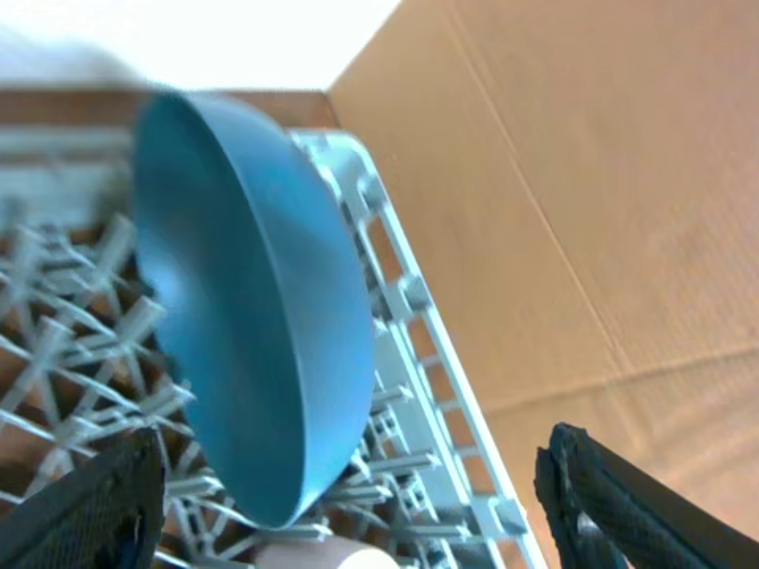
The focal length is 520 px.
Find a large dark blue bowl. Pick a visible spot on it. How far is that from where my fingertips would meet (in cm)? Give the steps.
Where the fingertips would meet: at (343, 470), depth ≈ 9.5 cm
Large dark blue bowl: at (263, 234), depth ≈ 16.1 cm
Forward = object depth - fingertip depth = 16.1 - 9.5 = 6.6 cm
Right of the fingertips ≈ -2.5 cm
Down from the fingertips ≈ -5.0 cm
Total distance = sqrt(forward^2 + right^2 + down^2) = sqrt(6.6^2 + (-2.5)^2 + (-5.0)^2) = 8.6 cm
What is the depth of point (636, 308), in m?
0.402
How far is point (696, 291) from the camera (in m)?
0.368
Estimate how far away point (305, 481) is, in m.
0.181
